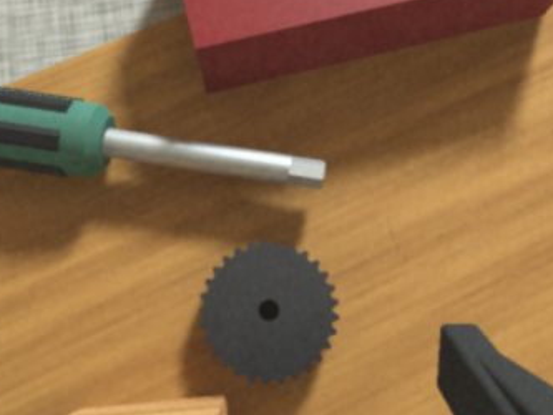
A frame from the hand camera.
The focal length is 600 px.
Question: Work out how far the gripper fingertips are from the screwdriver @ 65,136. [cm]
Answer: 7.3 centimetres.

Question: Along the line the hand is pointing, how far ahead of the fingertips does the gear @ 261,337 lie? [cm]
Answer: 2.8 centimetres.

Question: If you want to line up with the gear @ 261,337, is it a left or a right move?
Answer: Right.

